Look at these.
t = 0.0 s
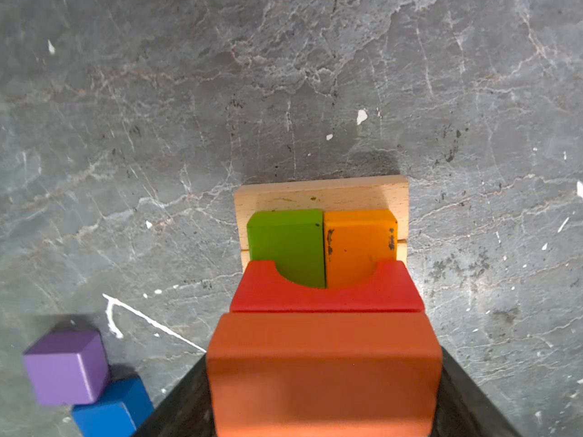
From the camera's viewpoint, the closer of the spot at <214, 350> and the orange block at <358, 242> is the spot at <214, 350>.
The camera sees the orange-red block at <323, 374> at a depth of 3.2 inches.
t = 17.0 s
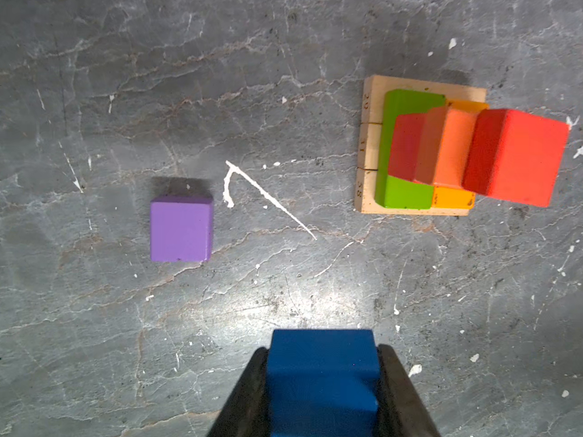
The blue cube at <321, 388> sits 3.2 inches from the camera.
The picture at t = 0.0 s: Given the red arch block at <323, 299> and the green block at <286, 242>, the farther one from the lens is the green block.
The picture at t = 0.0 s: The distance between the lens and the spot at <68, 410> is 8.0 inches.
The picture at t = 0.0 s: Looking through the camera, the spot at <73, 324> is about 7.1 inches away.
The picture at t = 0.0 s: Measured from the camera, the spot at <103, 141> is 5.7 inches away.
